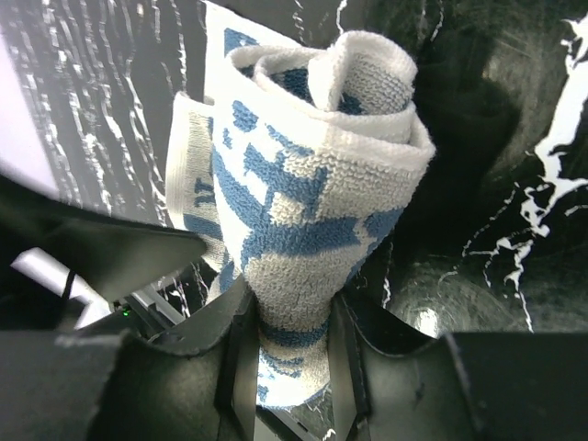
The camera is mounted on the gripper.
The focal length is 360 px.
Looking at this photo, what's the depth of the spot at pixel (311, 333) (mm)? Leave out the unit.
117
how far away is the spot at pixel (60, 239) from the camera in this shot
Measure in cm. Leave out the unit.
17.3
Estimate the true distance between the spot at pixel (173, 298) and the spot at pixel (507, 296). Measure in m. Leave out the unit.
0.309
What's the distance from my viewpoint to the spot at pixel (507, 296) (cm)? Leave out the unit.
11.5
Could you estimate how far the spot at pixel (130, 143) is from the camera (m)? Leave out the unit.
0.292
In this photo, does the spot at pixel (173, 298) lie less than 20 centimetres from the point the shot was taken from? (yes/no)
no
